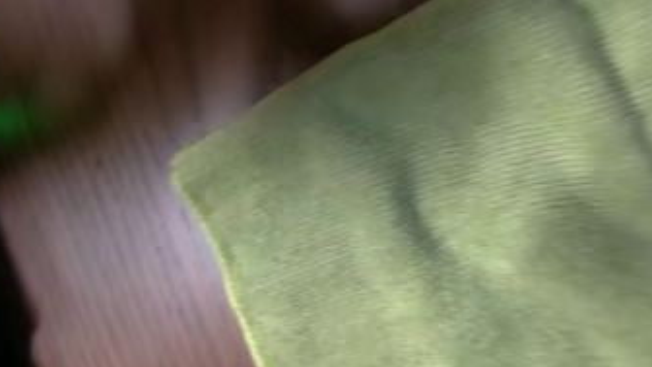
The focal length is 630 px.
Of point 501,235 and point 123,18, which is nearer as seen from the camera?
point 501,235

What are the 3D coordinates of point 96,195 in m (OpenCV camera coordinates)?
(-0.086, 0.005, 0.251)

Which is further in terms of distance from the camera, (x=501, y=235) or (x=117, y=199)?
(x=117, y=199)

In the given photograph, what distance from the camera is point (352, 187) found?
0.680 ft

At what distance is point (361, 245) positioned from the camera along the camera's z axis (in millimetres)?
209

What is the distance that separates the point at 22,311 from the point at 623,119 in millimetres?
245

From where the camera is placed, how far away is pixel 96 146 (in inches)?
9.74

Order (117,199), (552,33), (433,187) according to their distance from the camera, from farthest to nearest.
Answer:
(117,199), (433,187), (552,33)

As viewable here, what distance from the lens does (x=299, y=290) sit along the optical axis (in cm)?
22.1

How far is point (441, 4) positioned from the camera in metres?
0.19

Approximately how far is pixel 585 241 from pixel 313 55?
103 millimetres

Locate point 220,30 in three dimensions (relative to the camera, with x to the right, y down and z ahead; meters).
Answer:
(-0.034, -0.051, 0.219)

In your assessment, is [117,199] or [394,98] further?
[117,199]

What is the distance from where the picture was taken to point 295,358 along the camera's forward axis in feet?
0.74

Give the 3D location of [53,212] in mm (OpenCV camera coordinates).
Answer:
(-106, 12, 261)

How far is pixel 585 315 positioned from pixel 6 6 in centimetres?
23.5

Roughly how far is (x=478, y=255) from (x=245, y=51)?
0.10 meters

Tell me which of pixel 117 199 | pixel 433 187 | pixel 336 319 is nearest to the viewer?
pixel 433 187

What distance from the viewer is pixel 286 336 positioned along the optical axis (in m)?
0.23

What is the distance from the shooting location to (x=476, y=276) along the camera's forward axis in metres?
0.19

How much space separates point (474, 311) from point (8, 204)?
0.19m

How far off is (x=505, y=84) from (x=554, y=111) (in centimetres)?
1.6

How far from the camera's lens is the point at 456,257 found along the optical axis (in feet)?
0.64
